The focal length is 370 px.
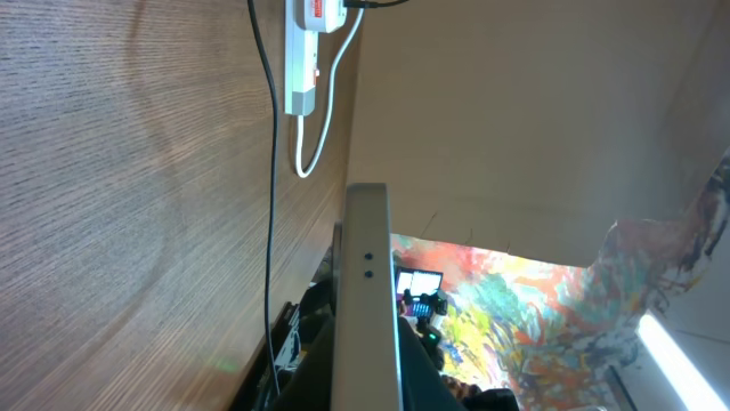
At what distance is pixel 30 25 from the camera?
0.509 ft

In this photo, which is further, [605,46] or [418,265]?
[418,265]

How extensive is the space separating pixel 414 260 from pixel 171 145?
103.68 inches

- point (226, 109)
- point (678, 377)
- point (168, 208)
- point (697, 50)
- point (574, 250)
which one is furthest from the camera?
point (678, 377)

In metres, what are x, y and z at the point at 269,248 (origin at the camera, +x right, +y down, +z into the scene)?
(-0.119, 0.051, 0.458)

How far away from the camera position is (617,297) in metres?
2.67

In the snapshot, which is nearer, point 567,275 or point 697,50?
point 697,50

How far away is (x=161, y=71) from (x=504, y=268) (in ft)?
9.17

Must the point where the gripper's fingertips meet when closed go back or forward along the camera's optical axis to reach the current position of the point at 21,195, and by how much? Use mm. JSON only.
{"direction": "forward", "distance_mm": 69}

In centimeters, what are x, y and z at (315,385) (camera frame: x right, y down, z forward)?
(-0.9, 3.0, 6.3)

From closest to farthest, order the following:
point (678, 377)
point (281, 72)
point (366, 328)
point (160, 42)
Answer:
point (366, 328), point (160, 42), point (281, 72), point (678, 377)

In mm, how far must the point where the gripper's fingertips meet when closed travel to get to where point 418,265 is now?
2782

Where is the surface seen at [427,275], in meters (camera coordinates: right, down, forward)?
(0.448, 0.505, 2.714)

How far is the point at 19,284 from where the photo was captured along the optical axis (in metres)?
0.17

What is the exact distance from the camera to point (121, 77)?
0.20 m

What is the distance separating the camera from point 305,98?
1.442 ft

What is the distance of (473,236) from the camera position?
3.075 feet

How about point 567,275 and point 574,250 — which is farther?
point 567,275

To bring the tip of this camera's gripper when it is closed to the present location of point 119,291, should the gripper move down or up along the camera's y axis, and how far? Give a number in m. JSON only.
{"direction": "down", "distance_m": 0.021}

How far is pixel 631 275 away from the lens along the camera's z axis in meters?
2.57

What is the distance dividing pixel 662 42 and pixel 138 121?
0.89 m

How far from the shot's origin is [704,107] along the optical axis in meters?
0.74

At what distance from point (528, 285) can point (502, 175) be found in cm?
220.5

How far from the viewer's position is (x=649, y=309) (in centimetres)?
265.9

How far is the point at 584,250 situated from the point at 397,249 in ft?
6.27

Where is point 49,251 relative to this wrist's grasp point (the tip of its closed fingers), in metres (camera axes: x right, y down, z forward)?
(-0.157, -0.011, 0.088)

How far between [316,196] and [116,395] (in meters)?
0.45
